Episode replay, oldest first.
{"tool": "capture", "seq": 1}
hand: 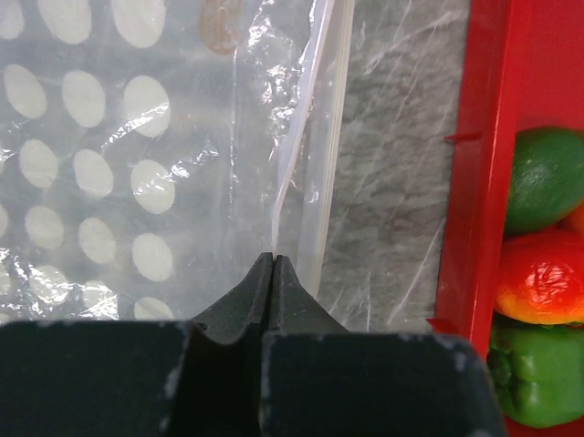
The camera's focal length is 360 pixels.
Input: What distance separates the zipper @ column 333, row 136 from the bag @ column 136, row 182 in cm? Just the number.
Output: 15.1
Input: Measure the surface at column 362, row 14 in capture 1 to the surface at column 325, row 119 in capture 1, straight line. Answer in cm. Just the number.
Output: 8.1
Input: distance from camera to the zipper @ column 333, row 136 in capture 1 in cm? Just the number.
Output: 26.9
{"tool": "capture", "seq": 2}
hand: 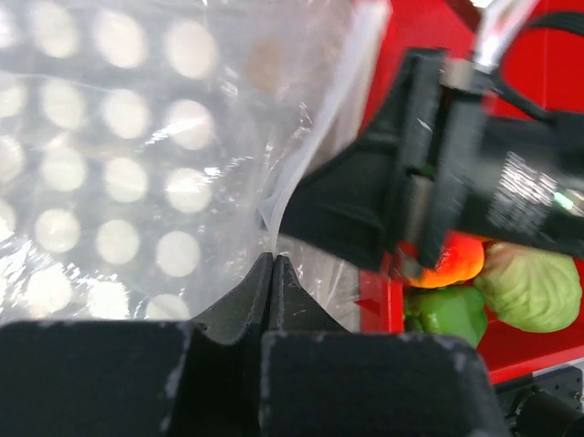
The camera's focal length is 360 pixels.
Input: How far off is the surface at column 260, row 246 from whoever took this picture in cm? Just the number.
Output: 31.8
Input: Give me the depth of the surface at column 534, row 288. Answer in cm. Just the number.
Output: 32.0
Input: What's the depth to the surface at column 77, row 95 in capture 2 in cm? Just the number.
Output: 26.3
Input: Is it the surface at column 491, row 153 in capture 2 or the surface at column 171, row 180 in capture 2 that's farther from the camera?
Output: surface at column 171, row 180 in capture 2
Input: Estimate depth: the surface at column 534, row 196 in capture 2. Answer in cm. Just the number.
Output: 13.6
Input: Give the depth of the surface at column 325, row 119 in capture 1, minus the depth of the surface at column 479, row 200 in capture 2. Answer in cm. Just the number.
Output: 12.3
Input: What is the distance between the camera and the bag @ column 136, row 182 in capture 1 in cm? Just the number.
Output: 26.7
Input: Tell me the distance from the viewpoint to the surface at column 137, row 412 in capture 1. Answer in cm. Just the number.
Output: 2.9
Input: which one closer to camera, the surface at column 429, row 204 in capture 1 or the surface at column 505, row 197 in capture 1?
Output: surface at column 505, row 197 in capture 1
